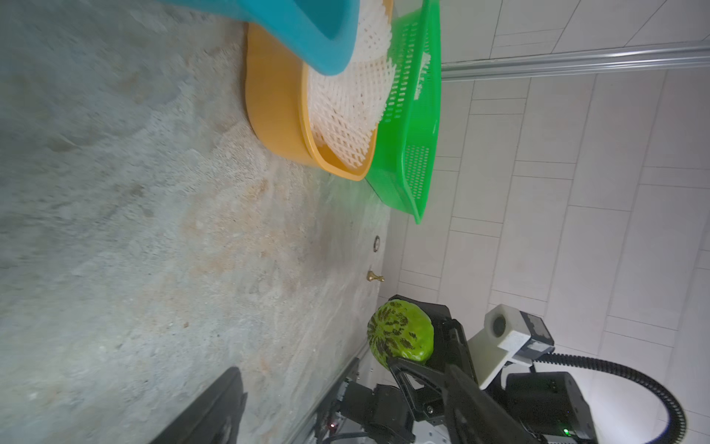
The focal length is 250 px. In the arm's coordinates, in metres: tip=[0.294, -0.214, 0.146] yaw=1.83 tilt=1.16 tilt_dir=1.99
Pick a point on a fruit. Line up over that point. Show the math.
Fruit: at (400, 329)
Going straight down, the gripper lands at: (136, 294)
Offset right in the image ~ 0.154 m
Offset up in the image ~ -0.094 m
Image right, in the arm's axes = (cos(yaw), sin(yaw)) = (cos(1.83), sin(1.83)) = (-0.256, 0.967)
Image up, in the arm's axes = (-sin(yaw), cos(yaw)) = (-0.967, -0.256)
Move = offset right * image right + offset up * image up = 0.154 * (-0.256, 0.967) + (-0.094) * (-0.967, -0.256) = (0.051, 0.173) m
Target = tip + move = (0.294, -0.214) + (0.051, 0.173) = (0.345, -0.041) m
Length of the move = sqrt(0.051**2 + 0.173**2) = 0.180 m
Already lined up (within 0.02 m)? 0.180 >= 0.02, so no
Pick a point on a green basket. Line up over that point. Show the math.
Green basket: at (398, 164)
Going straight down, the gripper lands at: (136, 294)
Offset right in the image ~ 0.264 m
Offset up in the image ~ 0.055 m
Image right, in the arm's axes = (cos(yaw), sin(yaw)) = (cos(1.83), sin(1.83)) = (-0.256, 0.967)
Image up, in the arm's axes = (-sin(yaw), cos(yaw)) = (-0.967, -0.256)
Move = offset right * image right + offset up * image up = 0.264 * (-0.256, 0.967) + 0.055 * (-0.967, -0.256) = (-0.121, 0.241) m
Target = tip + move = (0.294, -0.214) + (-0.121, 0.241) = (0.173, 0.027) m
Length of the move = sqrt((-0.121)**2 + 0.241**2) = 0.270 m
Already lined up (within 0.02 m)? 0.270 >= 0.02, so no
